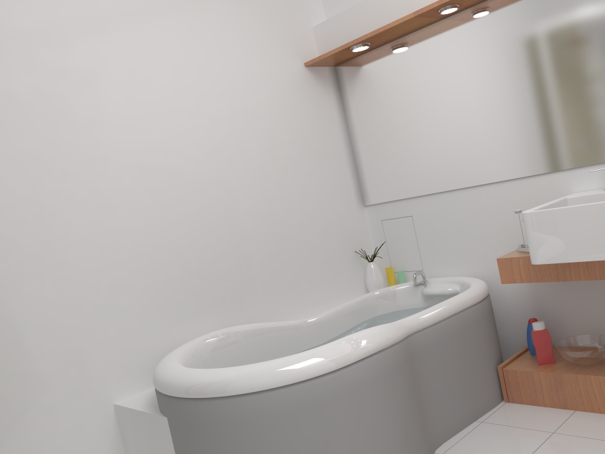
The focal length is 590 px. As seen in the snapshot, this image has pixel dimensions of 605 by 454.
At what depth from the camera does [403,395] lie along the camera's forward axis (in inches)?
87.9

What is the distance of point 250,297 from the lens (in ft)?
10.0

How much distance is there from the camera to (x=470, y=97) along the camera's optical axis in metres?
3.06

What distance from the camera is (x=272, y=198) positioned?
3221 mm

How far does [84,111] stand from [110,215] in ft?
1.51

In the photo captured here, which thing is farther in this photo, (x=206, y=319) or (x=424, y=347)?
(x=206, y=319)

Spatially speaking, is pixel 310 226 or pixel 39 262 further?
pixel 310 226

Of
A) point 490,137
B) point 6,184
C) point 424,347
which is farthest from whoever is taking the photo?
point 490,137

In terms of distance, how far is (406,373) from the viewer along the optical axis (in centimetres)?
230

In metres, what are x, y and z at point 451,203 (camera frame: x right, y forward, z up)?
(0.83, 3.27, 0.13)

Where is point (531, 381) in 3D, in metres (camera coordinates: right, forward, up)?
(1.06, 2.73, -0.72)

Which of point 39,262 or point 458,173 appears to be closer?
point 39,262

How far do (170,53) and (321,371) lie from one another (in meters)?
1.76

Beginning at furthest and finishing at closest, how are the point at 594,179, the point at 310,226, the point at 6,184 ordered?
the point at 310,226, the point at 594,179, the point at 6,184

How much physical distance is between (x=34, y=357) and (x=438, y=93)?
7.67ft

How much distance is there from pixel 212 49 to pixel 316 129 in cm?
79

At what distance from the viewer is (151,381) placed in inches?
104

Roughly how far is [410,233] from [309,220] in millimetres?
620

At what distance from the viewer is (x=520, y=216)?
300 cm

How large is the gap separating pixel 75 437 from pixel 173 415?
0.56 metres

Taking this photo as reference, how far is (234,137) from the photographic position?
10.1ft

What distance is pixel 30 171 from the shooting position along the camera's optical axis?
239 centimetres

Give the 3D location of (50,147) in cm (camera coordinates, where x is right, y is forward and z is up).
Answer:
(-104, 245, 33)
